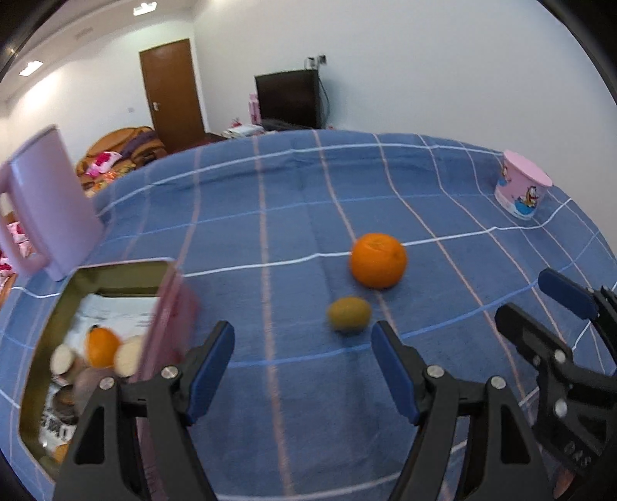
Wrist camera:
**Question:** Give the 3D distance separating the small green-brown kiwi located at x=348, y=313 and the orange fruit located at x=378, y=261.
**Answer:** My estimate is 0.047 metres.

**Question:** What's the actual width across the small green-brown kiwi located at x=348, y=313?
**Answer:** Roughly 0.029 metres.

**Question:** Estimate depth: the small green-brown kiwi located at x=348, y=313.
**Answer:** Its depth is about 0.150 metres.

